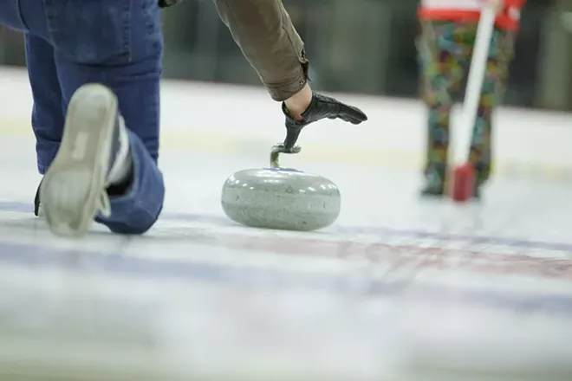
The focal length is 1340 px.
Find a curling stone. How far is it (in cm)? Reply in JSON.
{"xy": [281, 198], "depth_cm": 322.0}
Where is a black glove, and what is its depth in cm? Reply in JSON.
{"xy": [317, 114], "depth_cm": 311.4}
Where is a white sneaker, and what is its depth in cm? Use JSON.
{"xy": [81, 162], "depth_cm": 238.1}
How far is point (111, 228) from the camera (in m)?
2.875
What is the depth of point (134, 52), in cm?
268.4
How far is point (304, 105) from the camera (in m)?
3.074
